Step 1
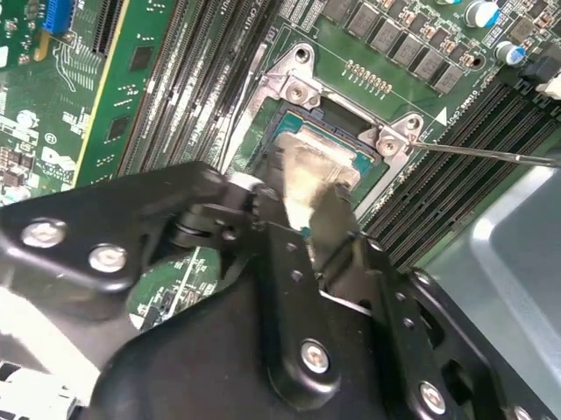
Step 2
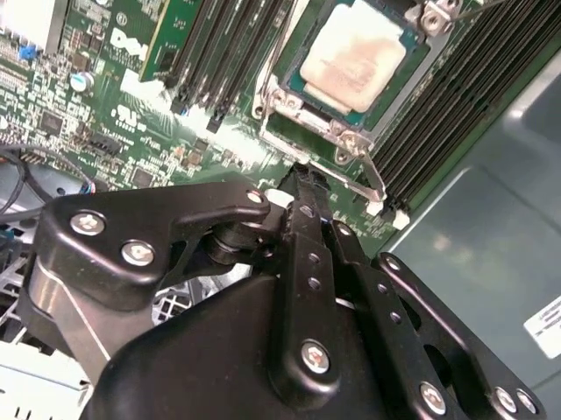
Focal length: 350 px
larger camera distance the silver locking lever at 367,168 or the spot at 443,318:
silver locking lever at 367,168
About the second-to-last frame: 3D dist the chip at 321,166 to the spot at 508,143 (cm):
8.4
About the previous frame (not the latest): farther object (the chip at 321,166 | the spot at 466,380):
chip at 321,166
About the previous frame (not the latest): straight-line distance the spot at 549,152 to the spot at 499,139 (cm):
2.4
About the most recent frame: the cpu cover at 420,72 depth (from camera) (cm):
18.2
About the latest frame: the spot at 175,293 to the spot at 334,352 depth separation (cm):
18.7
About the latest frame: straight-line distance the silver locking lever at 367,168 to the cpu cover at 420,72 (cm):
5.9
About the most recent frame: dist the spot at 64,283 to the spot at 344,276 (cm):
7.2
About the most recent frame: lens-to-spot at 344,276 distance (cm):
10.4
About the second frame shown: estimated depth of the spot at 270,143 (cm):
20.5
